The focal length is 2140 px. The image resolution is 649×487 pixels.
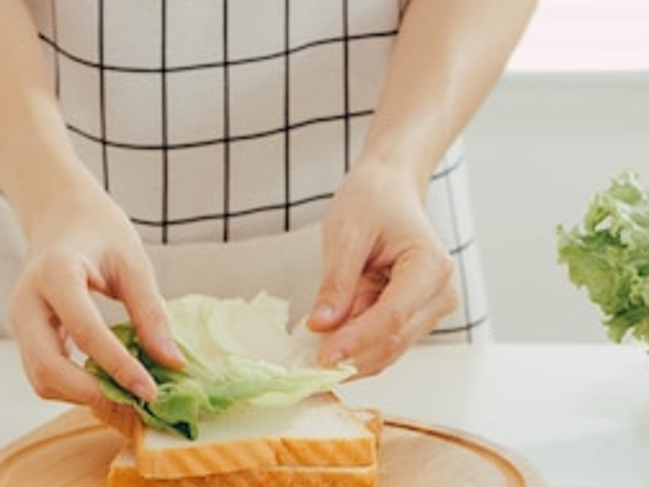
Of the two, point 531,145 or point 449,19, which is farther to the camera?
point 531,145

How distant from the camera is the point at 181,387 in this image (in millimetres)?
1293

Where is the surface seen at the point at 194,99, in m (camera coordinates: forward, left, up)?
(1.77, 0.11, 0.12)

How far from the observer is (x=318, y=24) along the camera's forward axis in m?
1.77

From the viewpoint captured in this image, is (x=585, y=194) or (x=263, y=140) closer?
(x=263, y=140)

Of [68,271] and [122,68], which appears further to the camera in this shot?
[122,68]

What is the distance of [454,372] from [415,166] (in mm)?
198

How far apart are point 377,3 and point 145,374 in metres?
0.58

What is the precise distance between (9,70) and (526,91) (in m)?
1.86

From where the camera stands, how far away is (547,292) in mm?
3451

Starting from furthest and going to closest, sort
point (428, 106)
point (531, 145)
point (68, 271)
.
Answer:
point (531, 145) → point (428, 106) → point (68, 271)

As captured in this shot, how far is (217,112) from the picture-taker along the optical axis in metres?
1.78

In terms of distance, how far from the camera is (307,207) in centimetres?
180

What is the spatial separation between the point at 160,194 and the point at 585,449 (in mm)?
484

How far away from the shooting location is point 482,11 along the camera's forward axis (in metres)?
1.71

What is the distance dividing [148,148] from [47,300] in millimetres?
458

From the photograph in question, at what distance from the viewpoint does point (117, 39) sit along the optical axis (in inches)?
69.5

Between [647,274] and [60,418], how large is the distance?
0.40 metres

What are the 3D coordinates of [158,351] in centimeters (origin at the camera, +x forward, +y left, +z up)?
(132, 10, -7)

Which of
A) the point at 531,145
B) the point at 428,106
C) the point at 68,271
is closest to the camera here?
the point at 68,271

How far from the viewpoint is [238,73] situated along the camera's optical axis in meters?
1.77

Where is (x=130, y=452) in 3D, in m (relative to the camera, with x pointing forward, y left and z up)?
(1.30, 0.12, -0.13)

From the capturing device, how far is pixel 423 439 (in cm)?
140
